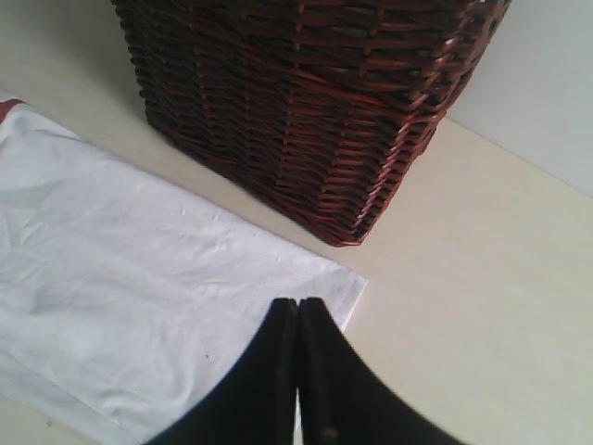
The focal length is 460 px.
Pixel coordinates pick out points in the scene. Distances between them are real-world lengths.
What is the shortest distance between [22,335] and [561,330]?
48.6 centimetres

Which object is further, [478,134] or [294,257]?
[478,134]

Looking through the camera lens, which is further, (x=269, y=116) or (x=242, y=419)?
(x=269, y=116)

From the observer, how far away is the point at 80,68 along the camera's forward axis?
545 millimetres

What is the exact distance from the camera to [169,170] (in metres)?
0.49

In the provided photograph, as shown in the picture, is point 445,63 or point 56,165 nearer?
point 445,63

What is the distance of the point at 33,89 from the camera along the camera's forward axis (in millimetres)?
523

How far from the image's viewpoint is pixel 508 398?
405mm

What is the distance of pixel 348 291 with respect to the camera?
0.44m

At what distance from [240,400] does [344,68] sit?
249mm

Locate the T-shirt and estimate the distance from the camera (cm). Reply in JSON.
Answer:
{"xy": [140, 279], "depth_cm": 42.0}

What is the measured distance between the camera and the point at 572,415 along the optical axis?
0.40 meters

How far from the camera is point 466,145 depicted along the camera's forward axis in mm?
544

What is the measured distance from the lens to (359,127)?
12.71 inches

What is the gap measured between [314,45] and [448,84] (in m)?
0.09

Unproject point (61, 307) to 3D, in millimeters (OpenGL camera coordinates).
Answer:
(-201, -89, -400)

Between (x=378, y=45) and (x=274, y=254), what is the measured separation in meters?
0.24

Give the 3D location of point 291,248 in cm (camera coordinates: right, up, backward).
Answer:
(-0.2, -4.3, -45.0)
